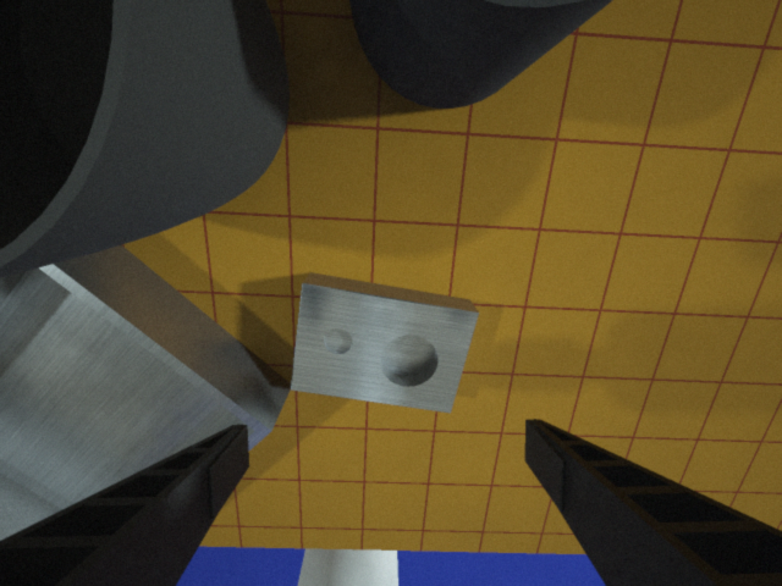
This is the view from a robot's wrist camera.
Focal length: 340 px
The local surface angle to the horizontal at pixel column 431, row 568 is 90°.
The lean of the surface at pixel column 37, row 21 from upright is 90°.
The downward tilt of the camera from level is 72°.
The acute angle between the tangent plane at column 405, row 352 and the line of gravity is 90°.
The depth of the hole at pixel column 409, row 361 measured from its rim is 1 centimetre.
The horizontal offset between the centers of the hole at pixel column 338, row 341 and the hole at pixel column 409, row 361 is 4 centimetres.
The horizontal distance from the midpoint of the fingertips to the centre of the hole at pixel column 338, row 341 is 3 centimetres.
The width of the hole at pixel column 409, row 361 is 3 centimetres.
